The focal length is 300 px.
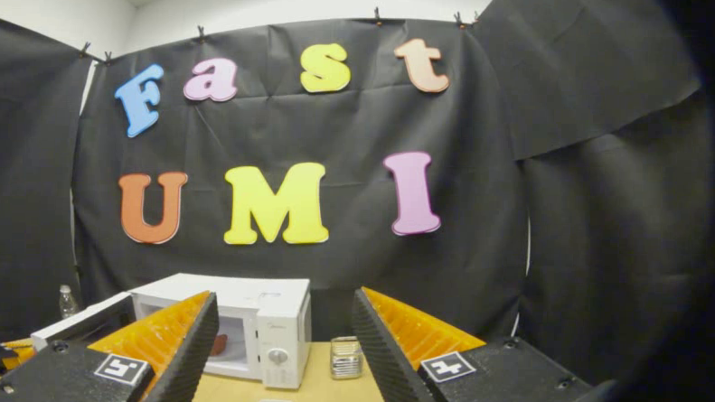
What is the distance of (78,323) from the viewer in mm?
277

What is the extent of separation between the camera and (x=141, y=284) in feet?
2.773

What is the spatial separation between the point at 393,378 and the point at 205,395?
62.3 cm

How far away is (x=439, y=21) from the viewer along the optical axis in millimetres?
1156

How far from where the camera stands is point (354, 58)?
3.511 ft

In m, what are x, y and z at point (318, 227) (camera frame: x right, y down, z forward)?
(-0.129, 0.101, 0.979)

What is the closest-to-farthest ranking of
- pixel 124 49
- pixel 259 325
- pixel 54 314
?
pixel 259 325, pixel 54 314, pixel 124 49

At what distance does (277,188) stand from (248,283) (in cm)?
39.9

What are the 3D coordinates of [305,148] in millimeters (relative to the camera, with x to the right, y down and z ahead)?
(-180, -211, 1007)

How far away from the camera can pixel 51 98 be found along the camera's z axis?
2.032ft

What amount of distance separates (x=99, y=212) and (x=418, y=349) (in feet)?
4.164

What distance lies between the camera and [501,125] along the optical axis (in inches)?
42.50

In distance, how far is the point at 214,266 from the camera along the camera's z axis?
0.909m

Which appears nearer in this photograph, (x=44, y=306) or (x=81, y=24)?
(x=44, y=306)

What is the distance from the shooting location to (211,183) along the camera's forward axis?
939mm

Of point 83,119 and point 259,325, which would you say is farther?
point 83,119

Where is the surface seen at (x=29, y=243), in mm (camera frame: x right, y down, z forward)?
(-1179, 234, 533)

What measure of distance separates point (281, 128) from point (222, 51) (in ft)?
1.690

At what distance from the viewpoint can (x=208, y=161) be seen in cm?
94.5

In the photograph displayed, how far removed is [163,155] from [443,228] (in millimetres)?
1100

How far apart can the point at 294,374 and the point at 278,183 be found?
0.701m

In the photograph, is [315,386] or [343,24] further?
[343,24]

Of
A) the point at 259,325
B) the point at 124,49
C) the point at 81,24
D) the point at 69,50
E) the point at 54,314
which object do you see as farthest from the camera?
the point at 124,49
